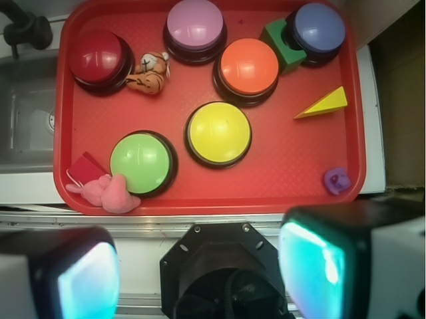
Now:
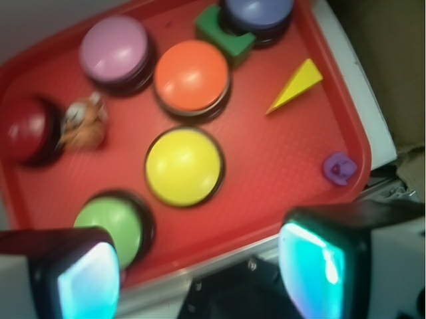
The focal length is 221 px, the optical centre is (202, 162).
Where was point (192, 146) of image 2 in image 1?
[231, 119]
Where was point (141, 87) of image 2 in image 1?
[203, 62]
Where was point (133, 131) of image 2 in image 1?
[184, 93]
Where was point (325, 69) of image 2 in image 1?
[351, 99]
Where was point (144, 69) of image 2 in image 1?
[211, 49]
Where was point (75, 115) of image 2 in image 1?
[147, 62]
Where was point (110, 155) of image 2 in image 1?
[159, 106]
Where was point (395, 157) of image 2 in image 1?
[383, 191]
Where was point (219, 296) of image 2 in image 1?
[210, 245]
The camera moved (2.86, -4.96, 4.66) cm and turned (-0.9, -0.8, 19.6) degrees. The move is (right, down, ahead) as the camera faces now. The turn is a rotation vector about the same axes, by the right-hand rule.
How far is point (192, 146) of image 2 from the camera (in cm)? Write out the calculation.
Same point in image 1: (231, 119)
Lens distortion: small
With the camera's turn undone = (231, 119) rotated by (0.9, 0.8, -19.6) degrees = (217, 108)
Parallax in y = 108 − 146 = -38 px
Pixels from centre = 108 − 162 = -54 px
Depth = (focal length × move down − pixels from centre × move ahead) ÷ parallax = (221 × (-4.96) − (-54) × 4.66) ÷ (-38) = (-1096.16 − (-251.64)) ÷ (-38) = -844.52 ÷ (-38) = 22.2 cm
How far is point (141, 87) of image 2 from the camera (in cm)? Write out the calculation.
Same point in image 1: (203, 62)
Lens distortion: small
With the camera's turn undone = (203, 62) rotated by (0.9, 0.8, -19.6) degrees = (172, 63)
Parallax in x = 172 − 141 = 31 px
Pixels from centre = 172 − 202 = -30 px
Depth = (focal length × move right − pixels from centre × move ahead) ÷ parallax = (221 × 2.86 − (-30) × 4.66) ÷ 31 = (632.06 − (-139.8)) ÷ 31 = 771.86 ÷ 31 = 24.9 cm
